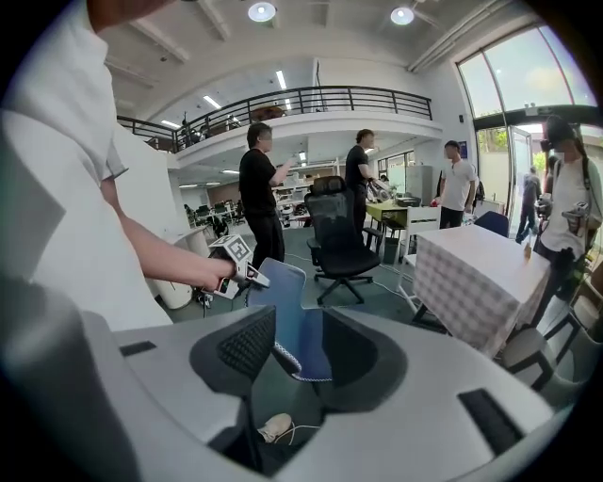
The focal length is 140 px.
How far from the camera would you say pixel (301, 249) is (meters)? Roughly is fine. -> 2.58 m
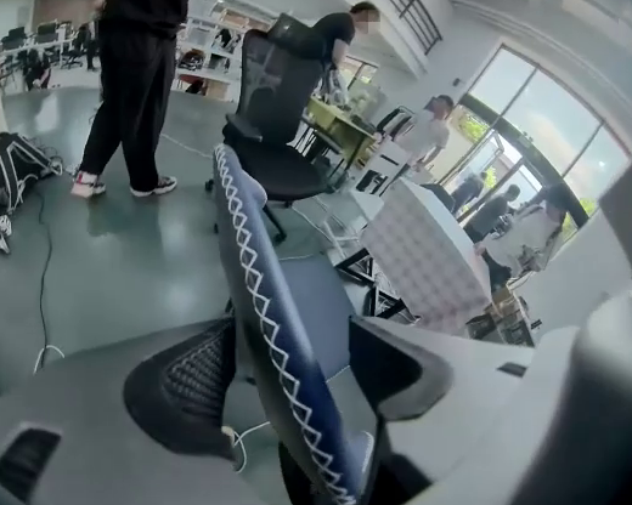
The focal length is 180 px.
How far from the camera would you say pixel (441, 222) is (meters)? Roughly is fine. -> 0.79 m
